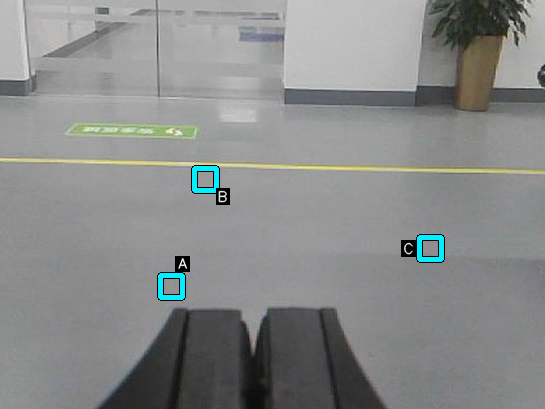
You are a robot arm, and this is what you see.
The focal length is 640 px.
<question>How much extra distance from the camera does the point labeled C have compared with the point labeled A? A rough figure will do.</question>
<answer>0.4 m</answer>
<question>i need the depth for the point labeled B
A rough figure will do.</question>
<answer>3.0 m</answer>
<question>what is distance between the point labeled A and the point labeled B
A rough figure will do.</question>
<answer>1.0 m</answer>
